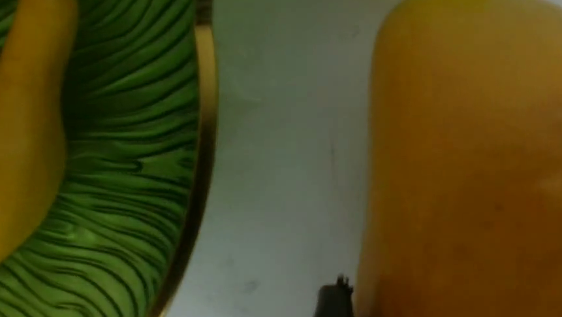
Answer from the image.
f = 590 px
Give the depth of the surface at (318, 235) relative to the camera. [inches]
6.1 in.

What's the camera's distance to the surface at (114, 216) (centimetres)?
15.7 cm.

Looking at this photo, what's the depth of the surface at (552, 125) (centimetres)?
10.0 cm.

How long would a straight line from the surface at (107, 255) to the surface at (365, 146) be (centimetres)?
7.5 cm.

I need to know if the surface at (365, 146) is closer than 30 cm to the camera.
Yes.

